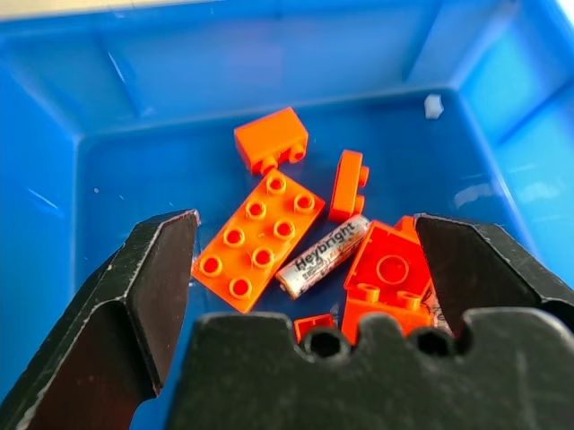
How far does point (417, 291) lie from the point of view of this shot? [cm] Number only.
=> 14.0
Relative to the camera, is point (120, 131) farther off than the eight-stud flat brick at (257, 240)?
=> yes
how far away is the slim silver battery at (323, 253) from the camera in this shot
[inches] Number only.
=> 6.0
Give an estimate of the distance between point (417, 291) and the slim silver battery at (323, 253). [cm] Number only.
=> 4.1
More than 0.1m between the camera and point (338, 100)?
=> yes
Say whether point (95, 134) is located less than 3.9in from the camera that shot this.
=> no
